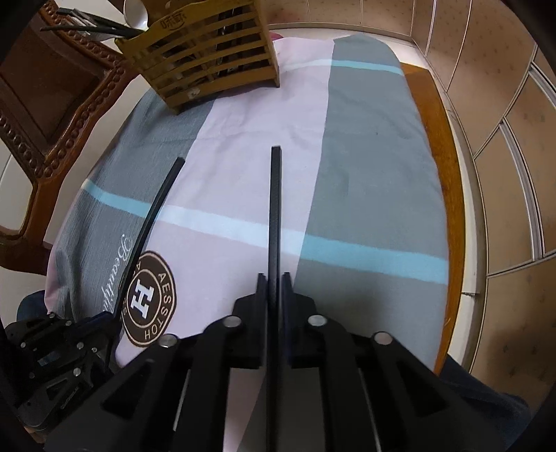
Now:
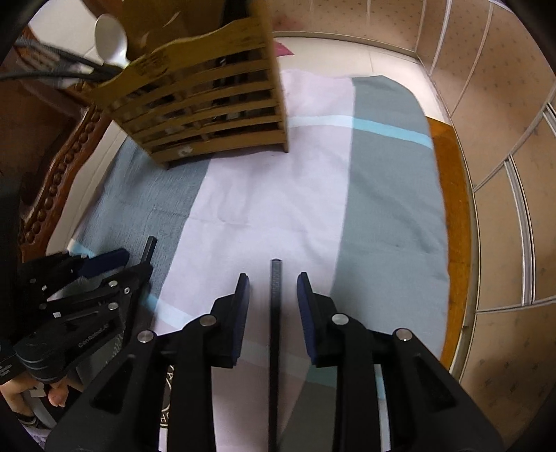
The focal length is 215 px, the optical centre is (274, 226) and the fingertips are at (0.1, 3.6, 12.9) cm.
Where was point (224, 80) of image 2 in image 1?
[225, 28]
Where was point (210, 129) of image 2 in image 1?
[214, 69]
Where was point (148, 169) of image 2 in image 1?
[161, 118]
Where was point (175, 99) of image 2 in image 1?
[187, 46]
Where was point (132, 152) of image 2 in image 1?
[147, 107]
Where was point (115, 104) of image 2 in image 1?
[138, 55]
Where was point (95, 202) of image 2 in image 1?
[110, 150]
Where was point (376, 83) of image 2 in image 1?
[355, 40]
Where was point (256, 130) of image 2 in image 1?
[251, 68]
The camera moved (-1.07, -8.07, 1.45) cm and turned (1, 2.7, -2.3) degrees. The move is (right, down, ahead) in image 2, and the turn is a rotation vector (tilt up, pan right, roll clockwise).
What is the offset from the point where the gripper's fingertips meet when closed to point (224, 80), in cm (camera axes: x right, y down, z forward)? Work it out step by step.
Match in image 1: (225, 28)
Lens distortion: too large to triangulate
Depth by eye ~ 11.6 cm
Right of the camera ~ -3.3 cm
Down from the camera ~ -9.7 cm
Offset = (right, down, depth) - fingertips = (-3.3, -9.7, 11.6) - (0.1, 3.6, 12.9) = (-3.4, -13.3, -1.3) cm
Between the fingers? no
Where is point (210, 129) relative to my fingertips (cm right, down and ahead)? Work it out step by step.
Match in image 1: (214, 69)
Lens distortion: too large to triangulate
Depth by eye ~ 15.4 cm
Right of the camera ~ -5.2 cm
Down from the camera ~ -7.8 cm
Offset = (right, down, depth) - fingertips = (-5.2, -7.8, 15.4) - (0.1, 3.6, 12.9) = (-5.3, -11.4, 2.5) cm
Between the fingers? no
